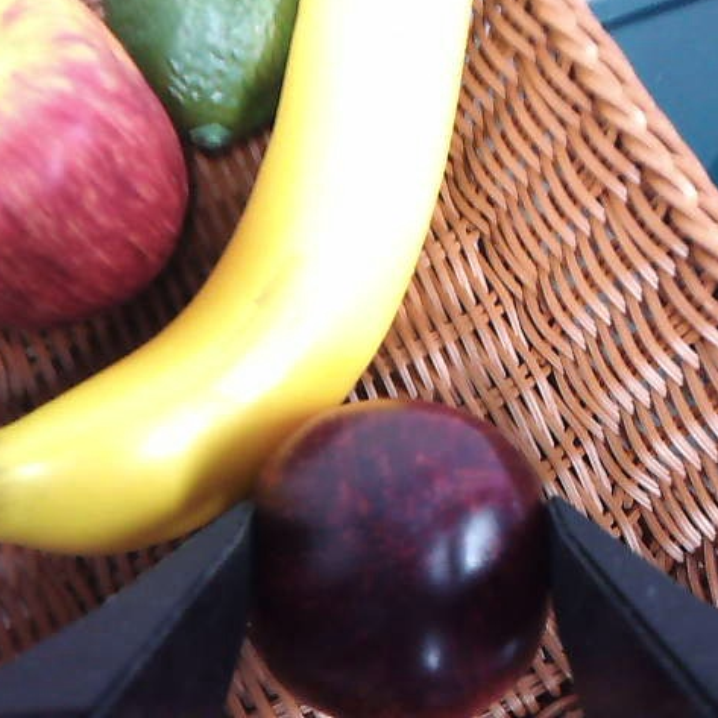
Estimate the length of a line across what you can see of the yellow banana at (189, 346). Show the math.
Real size ≈ 14.4 cm
Edge pixels: (17, 544), (469, 27)
Apparent size = √((469 - 17)² + (544 - 27)²) = 687 px
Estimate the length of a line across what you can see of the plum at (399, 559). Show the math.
Real size ≈ 4.8 cm
Edge pixels: (252, 559), (547, 559)
Apparent size = 547 - 252 = 295 px
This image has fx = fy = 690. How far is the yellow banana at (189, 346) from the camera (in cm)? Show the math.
Depth = focal length · real size / apparent size = 690 · 14.4 / 687 = 14.5 cm
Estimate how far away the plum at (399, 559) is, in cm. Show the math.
Depth = focal length · real size / apparent size = 690 · 4.8 / 295 = 11.2 cm
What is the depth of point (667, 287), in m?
0.157
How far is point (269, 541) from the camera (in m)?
0.111
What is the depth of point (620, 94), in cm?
15.6
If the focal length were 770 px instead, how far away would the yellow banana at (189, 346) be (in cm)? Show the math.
Depth = focal length · real size / apparent size = 770 · 14.4 / 687 = 16.1 cm
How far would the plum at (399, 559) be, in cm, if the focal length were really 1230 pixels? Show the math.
Depth = focal length · real size / apparent size = 1230 · 4.8 / 295 = 20.0 cm
